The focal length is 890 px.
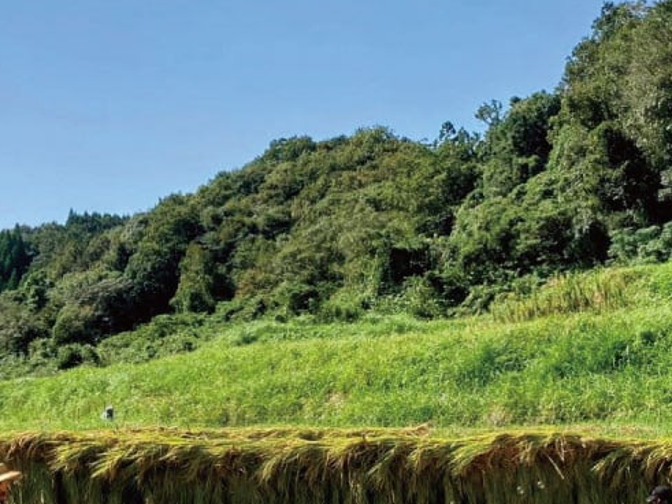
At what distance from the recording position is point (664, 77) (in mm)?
35497

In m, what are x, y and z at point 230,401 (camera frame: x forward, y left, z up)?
(26.61, 3.12, -4.47)

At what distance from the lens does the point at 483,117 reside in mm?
59944

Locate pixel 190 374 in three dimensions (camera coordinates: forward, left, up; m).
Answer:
(31.03, 5.00, -4.25)

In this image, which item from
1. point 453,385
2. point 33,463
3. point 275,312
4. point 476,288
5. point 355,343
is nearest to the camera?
point 33,463

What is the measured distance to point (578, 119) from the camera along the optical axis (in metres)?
41.4

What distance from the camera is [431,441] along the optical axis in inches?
375

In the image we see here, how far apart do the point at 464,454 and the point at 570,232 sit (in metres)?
30.3

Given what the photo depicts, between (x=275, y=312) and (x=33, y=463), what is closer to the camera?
(x=33, y=463)

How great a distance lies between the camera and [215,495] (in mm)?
9501

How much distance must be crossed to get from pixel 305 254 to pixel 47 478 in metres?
47.4

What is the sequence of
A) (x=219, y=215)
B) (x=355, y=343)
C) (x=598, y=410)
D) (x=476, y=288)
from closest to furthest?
(x=598, y=410)
(x=355, y=343)
(x=476, y=288)
(x=219, y=215)

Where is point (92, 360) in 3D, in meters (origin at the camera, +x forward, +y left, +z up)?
(49.72, 13.36, -6.02)

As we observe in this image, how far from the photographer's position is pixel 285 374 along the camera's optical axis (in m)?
26.8

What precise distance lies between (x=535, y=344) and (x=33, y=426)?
17482 mm

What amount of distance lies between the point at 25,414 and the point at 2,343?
32967mm

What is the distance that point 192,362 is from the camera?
3239cm

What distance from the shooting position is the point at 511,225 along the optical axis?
38.8m

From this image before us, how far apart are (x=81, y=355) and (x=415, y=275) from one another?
20.5 m

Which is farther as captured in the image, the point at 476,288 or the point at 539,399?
the point at 476,288

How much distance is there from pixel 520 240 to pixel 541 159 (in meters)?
13.0

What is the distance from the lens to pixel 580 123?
41305 millimetres

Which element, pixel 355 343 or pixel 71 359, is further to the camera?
pixel 71 359
